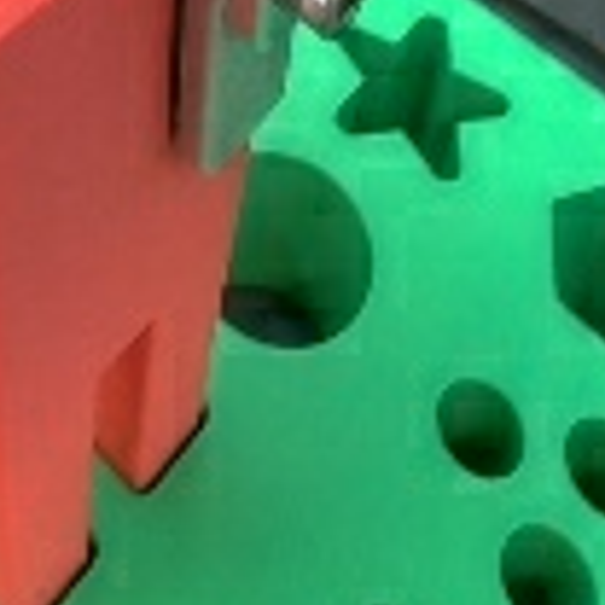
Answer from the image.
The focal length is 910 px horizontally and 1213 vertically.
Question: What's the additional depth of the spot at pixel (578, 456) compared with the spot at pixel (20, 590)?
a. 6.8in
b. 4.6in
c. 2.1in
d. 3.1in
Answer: d

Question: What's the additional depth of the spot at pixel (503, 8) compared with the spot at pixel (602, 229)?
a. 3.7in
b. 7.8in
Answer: a

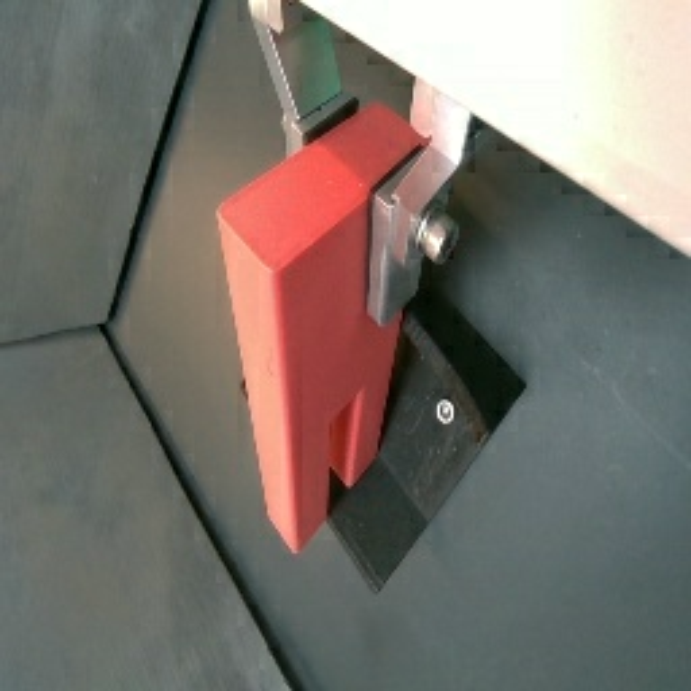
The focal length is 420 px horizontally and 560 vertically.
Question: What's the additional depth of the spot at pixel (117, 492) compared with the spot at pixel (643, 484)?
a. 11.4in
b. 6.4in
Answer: b

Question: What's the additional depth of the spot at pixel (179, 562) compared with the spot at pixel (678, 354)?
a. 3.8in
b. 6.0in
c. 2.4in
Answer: b

